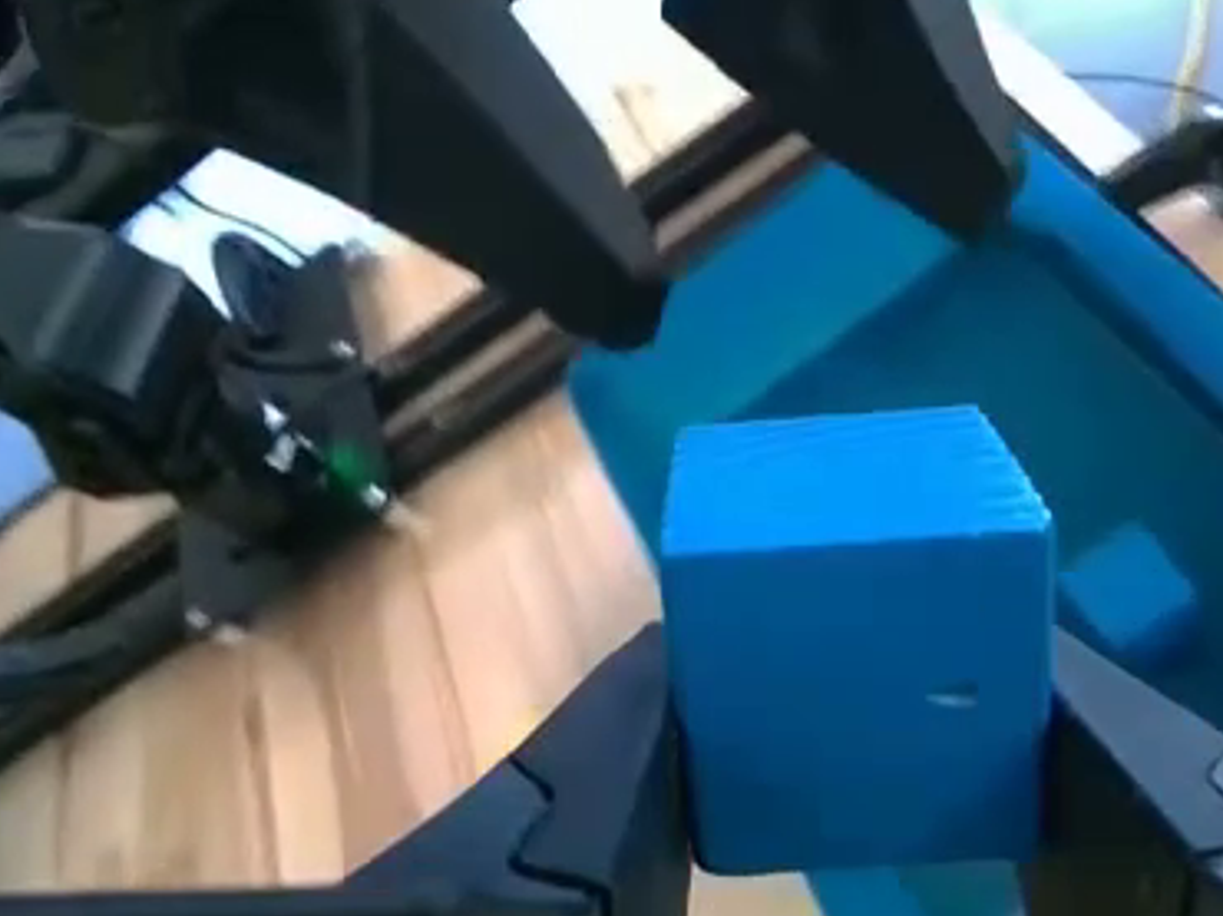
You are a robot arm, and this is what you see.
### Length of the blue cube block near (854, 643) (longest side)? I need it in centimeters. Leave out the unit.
4.1

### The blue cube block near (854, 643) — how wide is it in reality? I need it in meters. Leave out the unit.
0.029

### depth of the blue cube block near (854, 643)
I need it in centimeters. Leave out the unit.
8.2

